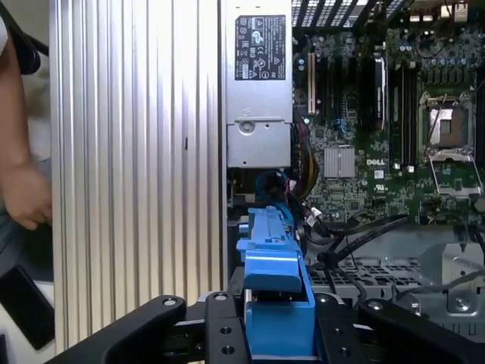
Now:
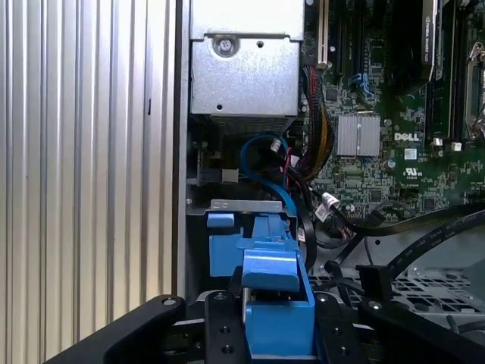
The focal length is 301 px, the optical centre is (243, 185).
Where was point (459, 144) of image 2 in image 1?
[412, 167]
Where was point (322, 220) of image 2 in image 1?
[311, 225]
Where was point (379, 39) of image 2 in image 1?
[353, 91]
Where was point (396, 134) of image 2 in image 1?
[368, 160]
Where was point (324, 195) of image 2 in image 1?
[312, 209]
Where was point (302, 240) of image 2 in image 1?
[298, 238]
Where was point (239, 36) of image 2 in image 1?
[254, 121]
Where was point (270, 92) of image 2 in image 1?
[273, 153]
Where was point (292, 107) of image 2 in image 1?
[287, 161]
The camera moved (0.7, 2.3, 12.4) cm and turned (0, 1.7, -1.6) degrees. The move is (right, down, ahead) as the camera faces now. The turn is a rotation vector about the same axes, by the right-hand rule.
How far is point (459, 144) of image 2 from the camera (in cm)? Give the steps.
Same point in image 1: (412, 167)
Lens distortion: small
Corrected for the turn = (412, 167) rotated by (0, -1.7, 1.6) degrees = (401, 172)
Disparity in x = 401 - 459 = -58 px
Pixels from centre = 401 - 243 = 158 px
Depth = (focal length · move right - pixels from centre · move ahead) / disparity = (301 · 0.7 - 158 · 12.4) / (-58) = (210.7 - 1959.2) / (-58) = -1748.5 / (-58) = 30.1 cm
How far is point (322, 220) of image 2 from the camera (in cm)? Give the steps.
Same point in image 1: (311, 225)
Lens distortion: small
Corrected for the turn = (311, 225) rotated by (0, -1.7, 1.6) degrees = (301, 227)
Disparity in x = 301 - 322 = -21 px
Pixels from centre = 301 - 243 = 58 px
Depth = (focal length · move right - pixels from centre · move ahead) / disparity = (301 · 0.7 - 58 · 12.4) / (-21) = (210.7 - 719.2) / (-21) = -508.5 / (-21) = 24.2 cm
